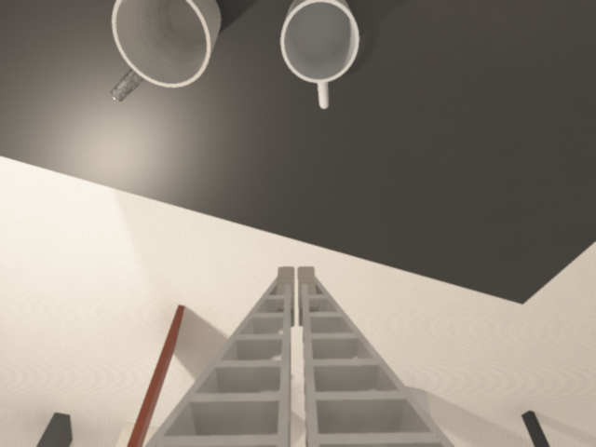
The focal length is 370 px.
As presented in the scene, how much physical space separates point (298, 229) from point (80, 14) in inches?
14.64

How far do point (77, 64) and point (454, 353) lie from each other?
7.133ft

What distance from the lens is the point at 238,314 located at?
1.890 meters

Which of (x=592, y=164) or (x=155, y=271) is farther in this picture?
(x=155, y=271)

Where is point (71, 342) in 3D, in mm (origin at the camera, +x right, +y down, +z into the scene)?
(-1304, 683, 2104)

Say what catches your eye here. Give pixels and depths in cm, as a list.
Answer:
- mug [319,42]: 39.5 cm
- cup [167,37]: 37.5 cm

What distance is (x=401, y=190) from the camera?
514 millimetres

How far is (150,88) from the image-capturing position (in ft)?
1.433

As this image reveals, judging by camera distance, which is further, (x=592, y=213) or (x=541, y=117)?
(x=592, y=213)

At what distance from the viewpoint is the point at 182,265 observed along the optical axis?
1682 mm

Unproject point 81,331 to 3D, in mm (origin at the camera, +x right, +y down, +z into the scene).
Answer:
(-1206, 604, 2037)

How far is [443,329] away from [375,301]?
0.434 metres

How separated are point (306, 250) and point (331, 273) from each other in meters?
0.179

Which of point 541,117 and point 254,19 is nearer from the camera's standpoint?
point 254,19

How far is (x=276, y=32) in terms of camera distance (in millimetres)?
394

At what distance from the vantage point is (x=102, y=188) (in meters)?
1.429

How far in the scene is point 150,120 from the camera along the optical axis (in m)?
0.462

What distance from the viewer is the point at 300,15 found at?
1.246 feet
